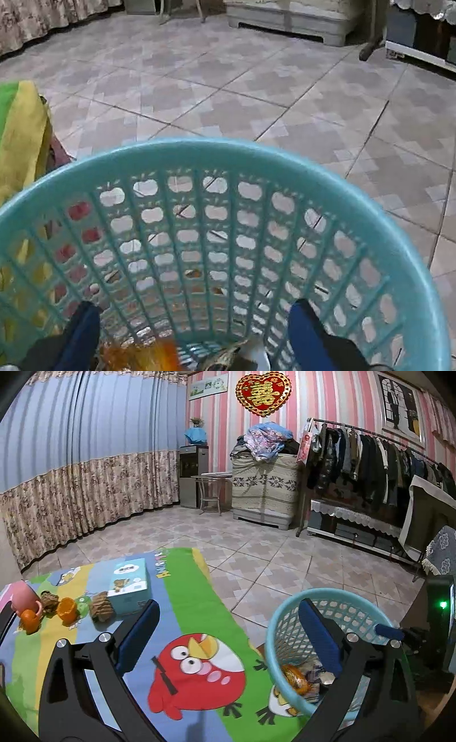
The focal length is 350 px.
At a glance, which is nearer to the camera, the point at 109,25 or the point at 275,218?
the point at 275,218

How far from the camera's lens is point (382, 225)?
0.547 ft

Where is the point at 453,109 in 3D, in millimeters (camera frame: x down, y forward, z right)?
(-332, 1249, 959)

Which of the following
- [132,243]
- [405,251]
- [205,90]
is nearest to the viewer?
[405,251]

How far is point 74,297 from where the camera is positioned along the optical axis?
0.236m

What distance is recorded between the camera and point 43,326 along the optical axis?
0.683ft

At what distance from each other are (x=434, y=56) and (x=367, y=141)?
876 mm

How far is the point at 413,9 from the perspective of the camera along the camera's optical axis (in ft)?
4.602

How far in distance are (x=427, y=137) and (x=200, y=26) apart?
1.544 meters

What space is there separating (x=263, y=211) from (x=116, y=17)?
9.259 ft

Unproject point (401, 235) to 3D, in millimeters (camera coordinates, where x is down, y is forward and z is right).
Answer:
(23, 159, 87)

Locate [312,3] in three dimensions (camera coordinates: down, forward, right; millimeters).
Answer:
(-946, 1634, 458)

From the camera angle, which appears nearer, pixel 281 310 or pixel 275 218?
pixel 275 218

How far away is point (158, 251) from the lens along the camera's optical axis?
0.866 feet

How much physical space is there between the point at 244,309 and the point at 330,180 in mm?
170

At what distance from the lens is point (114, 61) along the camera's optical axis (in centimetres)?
172.5

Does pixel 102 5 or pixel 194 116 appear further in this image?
pixel 102 5

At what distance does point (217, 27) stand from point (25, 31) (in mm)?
1448

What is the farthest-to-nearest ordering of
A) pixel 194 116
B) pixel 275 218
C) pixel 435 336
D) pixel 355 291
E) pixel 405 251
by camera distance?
pixel 194 116
pixel 275 218
pixel 355 291
pixel 405 251
pixel 435 336

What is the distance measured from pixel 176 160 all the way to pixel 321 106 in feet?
3.703

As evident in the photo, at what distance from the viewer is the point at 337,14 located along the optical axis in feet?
5.260

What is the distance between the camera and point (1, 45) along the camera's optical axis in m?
2.033

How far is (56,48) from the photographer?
82.25 inches
